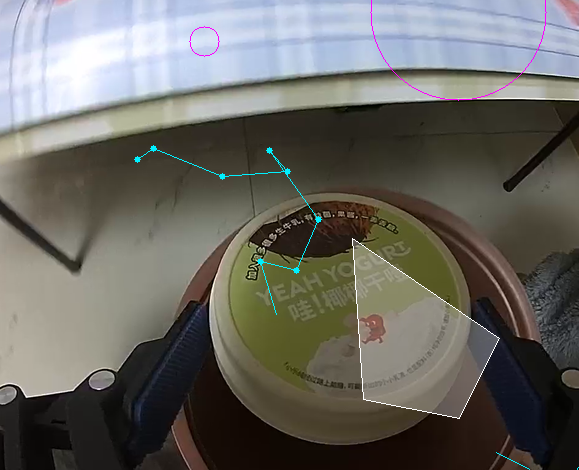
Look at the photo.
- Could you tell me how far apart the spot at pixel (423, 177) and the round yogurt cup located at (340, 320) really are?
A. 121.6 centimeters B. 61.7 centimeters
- B
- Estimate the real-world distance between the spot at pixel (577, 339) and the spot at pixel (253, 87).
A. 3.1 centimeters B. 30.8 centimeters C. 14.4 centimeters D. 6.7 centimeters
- B
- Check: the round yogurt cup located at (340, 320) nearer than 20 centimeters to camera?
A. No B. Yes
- B
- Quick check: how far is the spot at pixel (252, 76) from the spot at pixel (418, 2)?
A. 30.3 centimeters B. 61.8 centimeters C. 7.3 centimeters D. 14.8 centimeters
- C
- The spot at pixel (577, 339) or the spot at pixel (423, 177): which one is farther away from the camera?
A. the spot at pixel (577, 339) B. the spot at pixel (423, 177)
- B
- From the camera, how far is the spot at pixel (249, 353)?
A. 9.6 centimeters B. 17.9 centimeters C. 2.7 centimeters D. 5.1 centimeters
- A
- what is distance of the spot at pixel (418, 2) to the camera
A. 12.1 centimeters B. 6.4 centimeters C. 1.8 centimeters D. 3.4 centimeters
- A
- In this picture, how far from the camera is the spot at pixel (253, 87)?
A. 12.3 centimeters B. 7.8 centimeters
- A
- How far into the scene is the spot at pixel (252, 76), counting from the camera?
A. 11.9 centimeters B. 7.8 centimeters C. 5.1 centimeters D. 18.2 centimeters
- A
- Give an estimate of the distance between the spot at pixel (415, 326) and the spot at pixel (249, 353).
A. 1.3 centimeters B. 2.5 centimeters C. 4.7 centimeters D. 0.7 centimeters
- C
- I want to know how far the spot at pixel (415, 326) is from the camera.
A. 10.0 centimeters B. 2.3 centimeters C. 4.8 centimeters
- A
